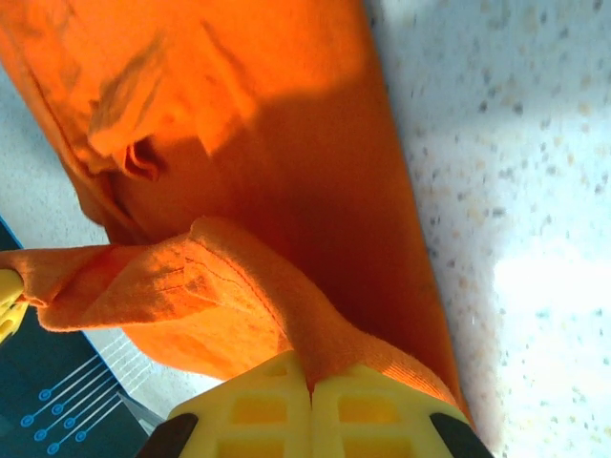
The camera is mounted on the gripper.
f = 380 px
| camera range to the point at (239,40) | 12.4 centimeters |
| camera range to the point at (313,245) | 15.4 centimeters |
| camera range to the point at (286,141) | 13.5 centimeters |
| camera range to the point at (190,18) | 13.1 centimeters |
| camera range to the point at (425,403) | 6.5 centimeters |
